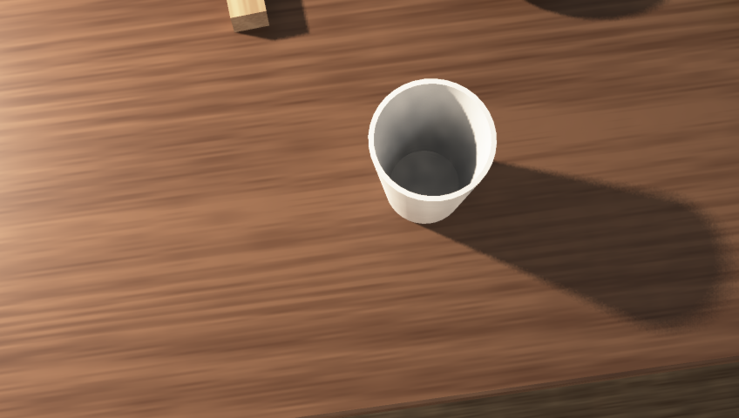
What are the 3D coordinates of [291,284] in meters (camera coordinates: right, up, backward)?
(-0.049, -0.048, -0.752)

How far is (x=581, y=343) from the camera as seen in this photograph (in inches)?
29.25

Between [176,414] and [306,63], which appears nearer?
[176,414]

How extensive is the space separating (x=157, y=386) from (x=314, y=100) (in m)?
0.21

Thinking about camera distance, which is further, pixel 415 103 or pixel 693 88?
pixel 693 88

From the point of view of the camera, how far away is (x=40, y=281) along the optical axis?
2.467 ft

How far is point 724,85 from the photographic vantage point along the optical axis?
78.4 cm

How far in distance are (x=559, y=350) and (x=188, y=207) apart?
0.824 feet

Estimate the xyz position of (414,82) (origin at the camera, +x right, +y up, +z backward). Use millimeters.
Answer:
(26, 72, -677)

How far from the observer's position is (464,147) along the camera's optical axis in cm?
72.9

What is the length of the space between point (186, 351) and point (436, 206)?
186 millimetres

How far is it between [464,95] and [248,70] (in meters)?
0.17

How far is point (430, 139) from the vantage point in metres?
0.75

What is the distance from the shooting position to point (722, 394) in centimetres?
135.0

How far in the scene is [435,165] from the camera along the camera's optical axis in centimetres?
76.6

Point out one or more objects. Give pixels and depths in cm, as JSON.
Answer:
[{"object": "cup", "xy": [430, 147], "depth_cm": 76.3}]

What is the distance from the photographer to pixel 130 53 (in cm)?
78.9

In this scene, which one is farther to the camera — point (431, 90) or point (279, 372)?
point (279, 372)
